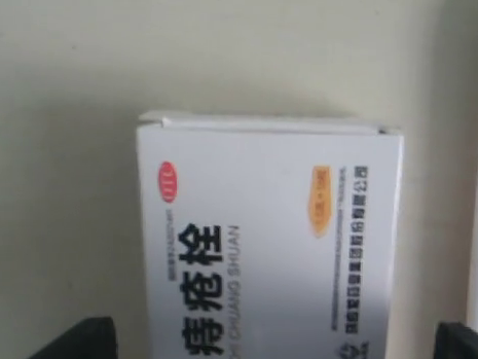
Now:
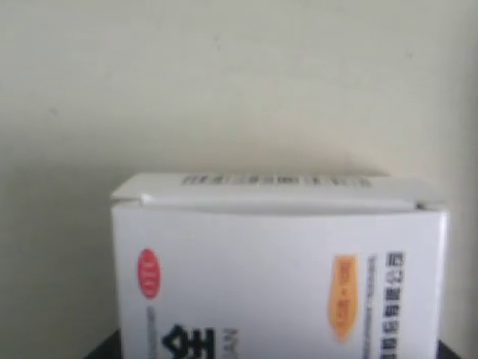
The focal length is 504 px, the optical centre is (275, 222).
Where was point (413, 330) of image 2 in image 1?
[376, 230]
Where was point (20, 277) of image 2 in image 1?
[52, 202]
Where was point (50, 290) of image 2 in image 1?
[78, 214]
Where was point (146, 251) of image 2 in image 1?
[166, 163]
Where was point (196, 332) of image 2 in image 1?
[206, 229]
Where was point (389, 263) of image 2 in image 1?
[356, 175]
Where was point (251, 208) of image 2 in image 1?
[250, 129]
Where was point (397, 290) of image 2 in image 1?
[362, 197]
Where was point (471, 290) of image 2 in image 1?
[426, 215]
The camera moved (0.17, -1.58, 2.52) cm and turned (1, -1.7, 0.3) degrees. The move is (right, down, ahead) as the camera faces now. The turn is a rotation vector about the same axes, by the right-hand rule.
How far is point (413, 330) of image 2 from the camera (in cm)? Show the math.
In image 1: (376, 230)
Lens distortion: small
Corrected for the turn = (376, 230) rotated by (-1, 1.7, -0.3) degrees = (392, 238)
Parallax in y = 238 - 330 = -92 px
Pixels from centre = 238 - 222 = 16 px
Depth = (focal length * move down - pixels from centre * move ahead) / parallax = (504 * (-1.58) - 16 * 2.52) / (-92) = (-796.32 - 40.32) / (-92) = -836.64 / (-92) = 9.1 cm
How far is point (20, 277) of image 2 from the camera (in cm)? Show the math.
In image 1: (52, 202)
Lens distortion: small
Corrected for the turn = (52, 202) rotated by (-1, 1.7, -0.3) degrees = (70, 212)
Parallax in y = 212 - 277 = -65 px
Pixels from centre = 212 - 222 = -10 px
Depth = (focal length * move down - pixels from centre * move ahead) / parallax = (504 * (-1.58) - (-10) * 2.52) / (-65) = (-796.32 - (-25.2)) / (-65) = -771.12 / (-65) = 11.9 cm
